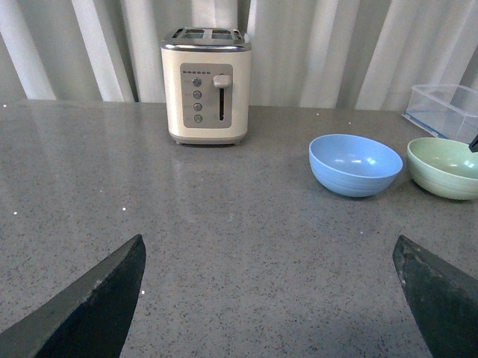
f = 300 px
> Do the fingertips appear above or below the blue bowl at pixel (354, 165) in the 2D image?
below
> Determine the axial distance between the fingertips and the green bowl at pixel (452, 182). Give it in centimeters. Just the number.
27.5
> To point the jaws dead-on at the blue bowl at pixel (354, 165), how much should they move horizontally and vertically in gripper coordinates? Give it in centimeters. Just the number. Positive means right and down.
18.1, 14.9
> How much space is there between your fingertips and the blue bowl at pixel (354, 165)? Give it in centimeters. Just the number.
42.9
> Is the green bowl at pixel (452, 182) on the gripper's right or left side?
right
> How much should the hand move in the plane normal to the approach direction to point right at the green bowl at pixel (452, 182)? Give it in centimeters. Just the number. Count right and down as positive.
28.5, 13.3
